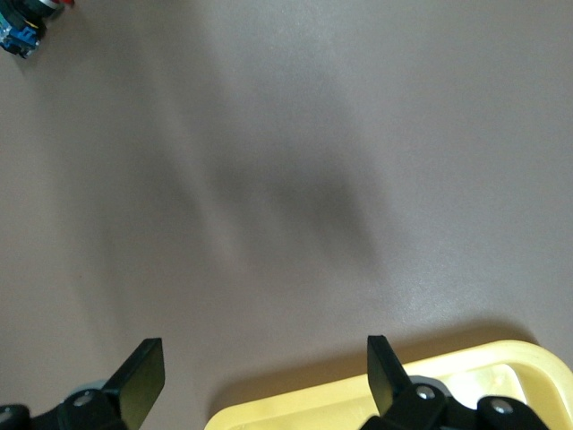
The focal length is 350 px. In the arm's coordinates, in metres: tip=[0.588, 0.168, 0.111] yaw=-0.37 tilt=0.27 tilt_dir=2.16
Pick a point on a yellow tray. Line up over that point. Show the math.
Yellow tray: pixel (520, 371)
Spot straight below the gripper: (305, 296)
Gap right in the image ~ 0.150 m
Gap up in the image ~ -0.045 m
Image right, in the arm's axes = (cos(yaw), sin(yaw)) = (cos(-0.37), sin(-0.37)) = (0.932, -0.362)
Image up, in the arm's axes = (-sin(yaw), cos(yaw)) = (0.362, 0.932)
Move = gap right * image right + gap up * image up = 0.150 * (0.932, -0.362) + (-0.045) * (0.362, 0.932) = (0.124, -0.096) m
Goal = tip + move = (0.588, 0.168) + (0.124, -0.096) = (0.712, 0.072) m
Distance to move = sqrt(0.124**2 + (-0.096)**2) = 0.157 m
Lined up to begin with (within 0.02 m)? 0.157 >= 0.02, so no
